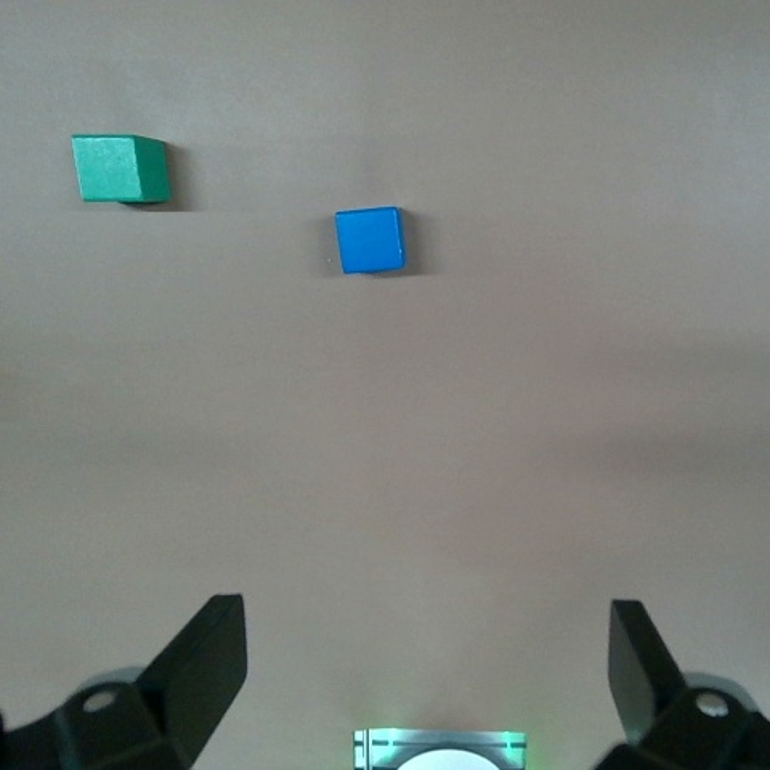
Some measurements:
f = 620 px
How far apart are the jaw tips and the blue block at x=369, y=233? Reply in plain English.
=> My estimate: 38.8 cm.
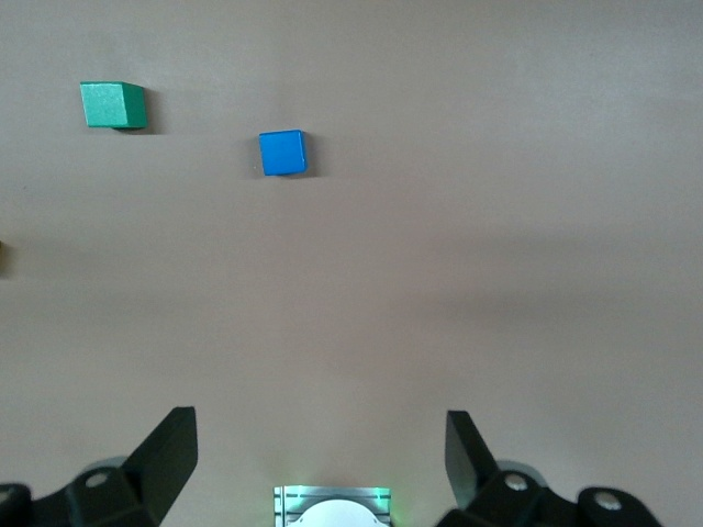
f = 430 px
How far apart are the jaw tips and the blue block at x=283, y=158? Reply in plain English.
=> My estimate: 39.6 cm.
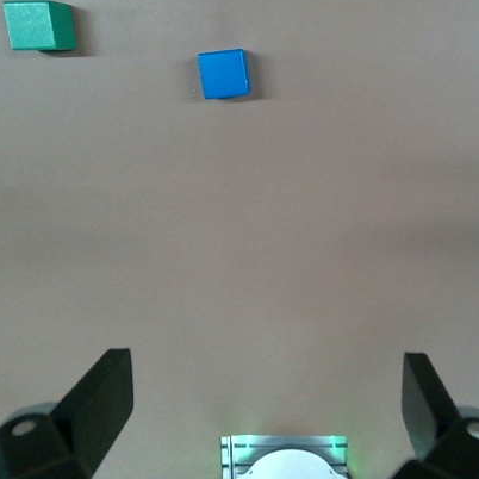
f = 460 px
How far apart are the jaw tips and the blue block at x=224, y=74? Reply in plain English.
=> My estimate: 39.7 cm.
